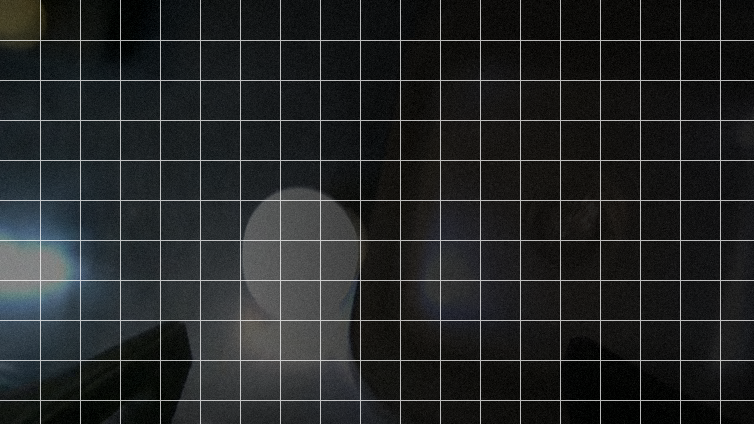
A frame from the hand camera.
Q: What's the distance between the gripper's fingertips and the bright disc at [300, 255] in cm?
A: 14.1 cm
